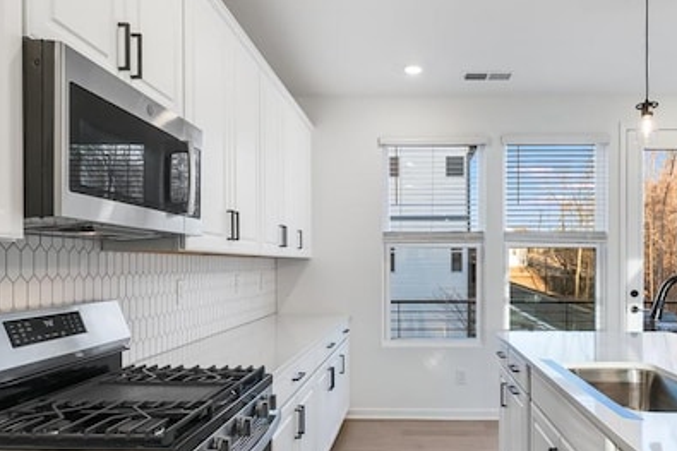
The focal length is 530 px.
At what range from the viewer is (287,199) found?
11.7ft

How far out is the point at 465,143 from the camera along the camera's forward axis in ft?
14.6

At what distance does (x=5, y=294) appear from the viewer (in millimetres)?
1592

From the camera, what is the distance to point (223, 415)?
143cm

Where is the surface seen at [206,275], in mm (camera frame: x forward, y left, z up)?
(3044, 716, -286)

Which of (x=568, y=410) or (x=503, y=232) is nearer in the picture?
(x=568, y=410)

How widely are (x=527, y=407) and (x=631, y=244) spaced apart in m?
2.60

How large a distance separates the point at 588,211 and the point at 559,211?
0.83ft

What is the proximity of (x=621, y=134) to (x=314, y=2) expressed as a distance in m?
2.76

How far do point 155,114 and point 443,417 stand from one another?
354 centimetres

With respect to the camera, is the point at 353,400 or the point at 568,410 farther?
the point at 353,400

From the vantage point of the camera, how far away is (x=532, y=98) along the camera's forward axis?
14.4 feet

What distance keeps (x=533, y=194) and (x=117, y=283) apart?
3.38 metres

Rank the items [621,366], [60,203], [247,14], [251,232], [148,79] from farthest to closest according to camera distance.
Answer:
[247,14] → [251,232] → [621,366] → [148,79] → [60,203]

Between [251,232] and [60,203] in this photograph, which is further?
[251,232]

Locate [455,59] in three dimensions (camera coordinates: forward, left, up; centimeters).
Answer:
(369, -81, 113)

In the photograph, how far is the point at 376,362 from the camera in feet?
14.5

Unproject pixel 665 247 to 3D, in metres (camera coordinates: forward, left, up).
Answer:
(4.17, -2.77, -0.18)

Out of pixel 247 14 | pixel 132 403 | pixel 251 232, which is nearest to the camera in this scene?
pixel 132 403

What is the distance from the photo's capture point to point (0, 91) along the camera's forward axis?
117 cm

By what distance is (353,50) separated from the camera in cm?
368

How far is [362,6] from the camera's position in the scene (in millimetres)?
3081

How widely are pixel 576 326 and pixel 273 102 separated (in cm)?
305
